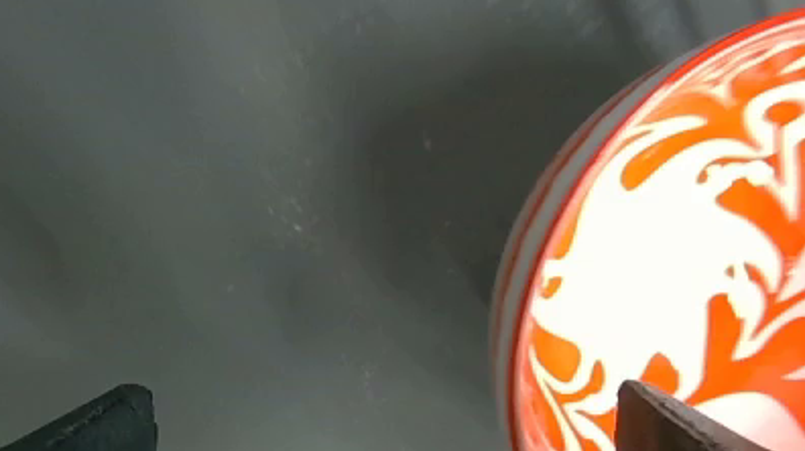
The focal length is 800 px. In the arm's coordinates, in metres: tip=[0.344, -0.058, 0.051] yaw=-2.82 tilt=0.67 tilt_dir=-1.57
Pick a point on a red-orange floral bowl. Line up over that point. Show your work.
Red-orange floral bowl: at (769, 238)
Where the gripper would land: (346, 351)
Offset right in the image ≈ 0.096 m
Offset up in the image ≈ 0.024 m
Image right, in the arm's axes = (cos(yaw), sin(yaw)) = (cos(-2.82), sin(-2.82)) = (-0.949, -0.316)
Image up, in the arm's axes = (-sin(yaw), cos(yaw)) = (0.316, -0.949)
Move = offset right × image right + offset up × image up = 0.096 × (-0.949, -0.316) + 0.024 × (0.316, -0.949) = (-0.084, -0.053) m
Target = tip + move = (0.344, -0.058) + (-0.084, -0.053) = (0.260, -0.111) m
Length of the move = √((-0.084)² + (-0.053)²) = 0.099 m
Lined up before moving (within 0.02 m)? 0.099 ≥ 0.02, so no
